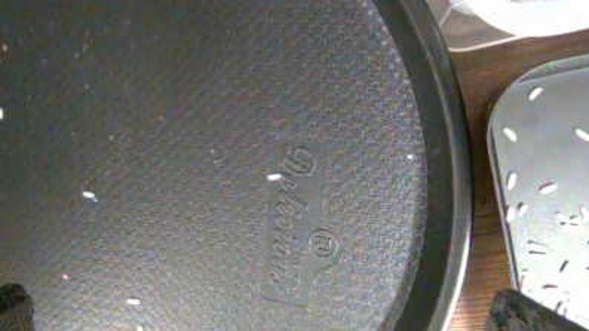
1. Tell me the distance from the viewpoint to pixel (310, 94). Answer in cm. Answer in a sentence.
I'd estimate 22.0 centimetres.
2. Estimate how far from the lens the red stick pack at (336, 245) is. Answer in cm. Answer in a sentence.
I can't answer that: there isn't a red stick pack in the photo.
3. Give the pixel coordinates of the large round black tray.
(230, 92)
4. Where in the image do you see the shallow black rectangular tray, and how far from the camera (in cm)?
(543, 166), 21.4 centimetres
